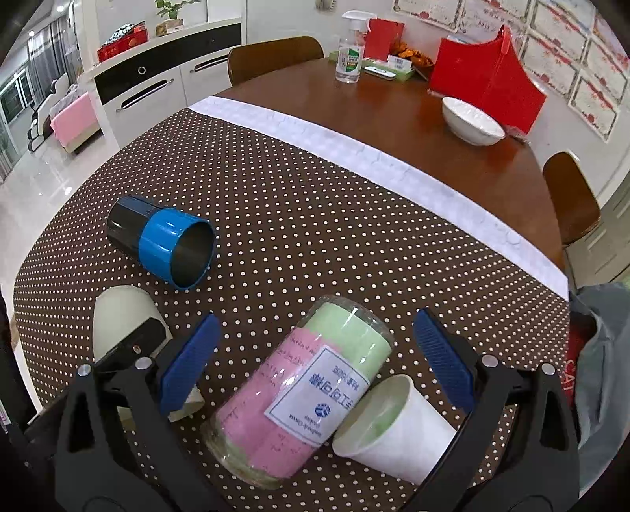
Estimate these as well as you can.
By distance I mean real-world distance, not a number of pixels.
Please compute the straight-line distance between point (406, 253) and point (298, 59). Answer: 0.818 meters
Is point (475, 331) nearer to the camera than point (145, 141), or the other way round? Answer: point (475, 331)
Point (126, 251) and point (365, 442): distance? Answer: 0.250 meters
